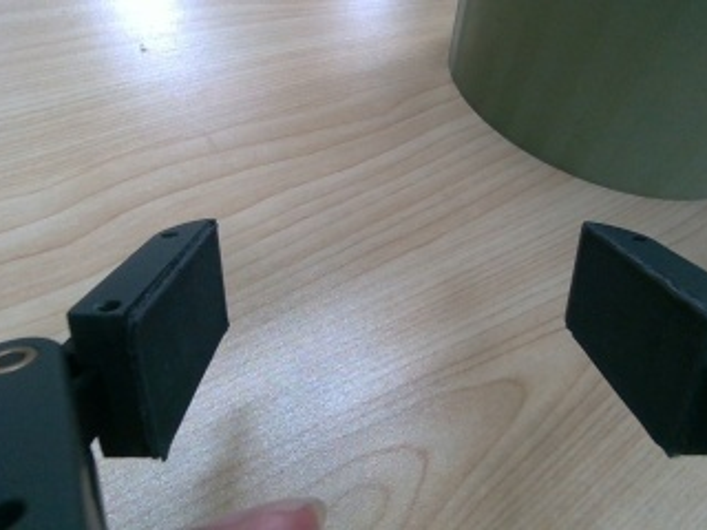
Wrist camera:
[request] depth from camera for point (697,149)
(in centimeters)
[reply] 17 cm
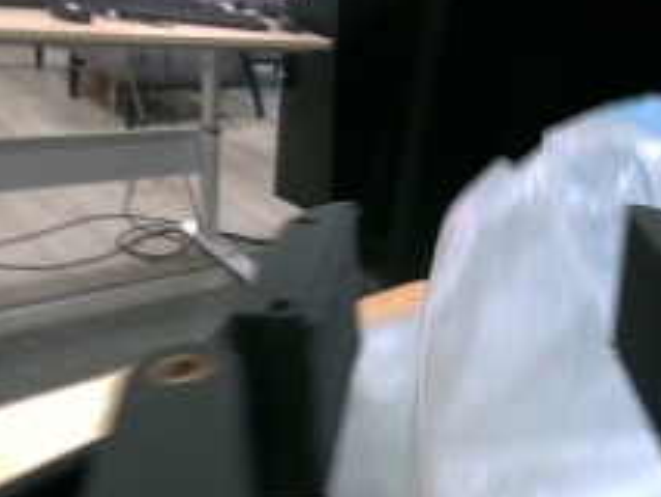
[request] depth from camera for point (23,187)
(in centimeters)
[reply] 191 cm
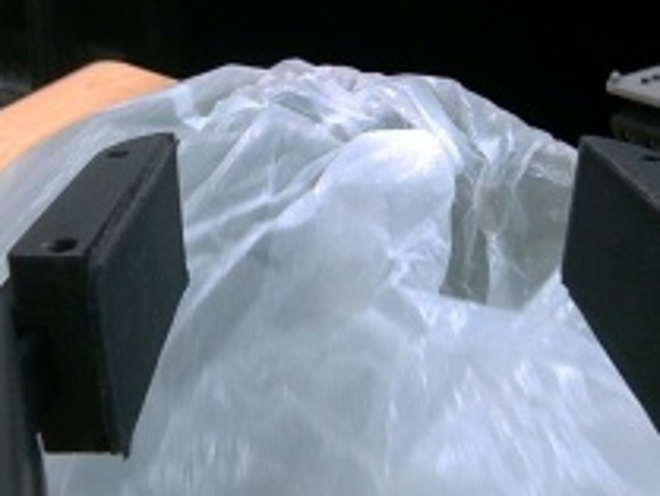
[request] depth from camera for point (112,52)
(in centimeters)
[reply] 169 cm
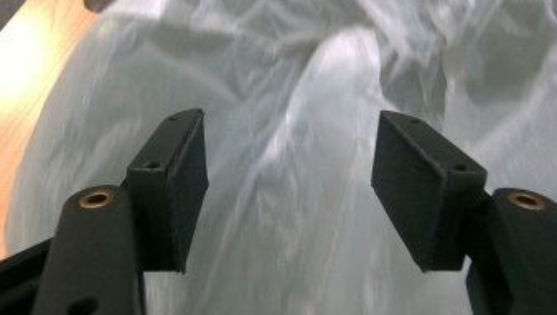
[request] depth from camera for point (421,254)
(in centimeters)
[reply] 9 cm
